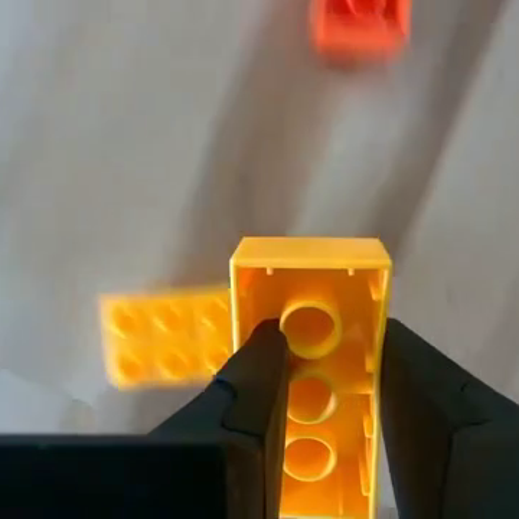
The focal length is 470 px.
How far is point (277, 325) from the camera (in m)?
0.101
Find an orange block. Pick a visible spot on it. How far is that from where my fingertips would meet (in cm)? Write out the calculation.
Where the fingertips would meet: pixel (331, 345), depth ~ 11.0 cm
Orange block: pixel (361, 28), depth ~ 16.4 cm
Forward = object depth - fingertip depth = 16.4 - 11.0 = 5.4 cm
Right of the fingertips ~ 1.6 cm
Down from the fingertips ~ -10.3 cm
Distance = sqrt(forward**2 + right**2 + down**2) = sqrt(5.4**2 + 1.6**2 + (-10.3)**2) = 11.7 cm
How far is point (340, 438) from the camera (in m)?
0.102
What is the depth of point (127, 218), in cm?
18.6
